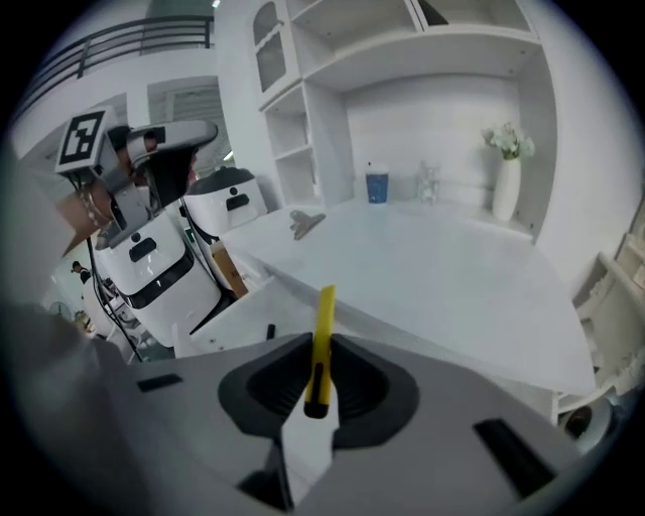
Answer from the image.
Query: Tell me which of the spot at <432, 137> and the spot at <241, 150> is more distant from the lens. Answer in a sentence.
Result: The spot at <241, 150> sits farther back.
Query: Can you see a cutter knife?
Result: Yes.
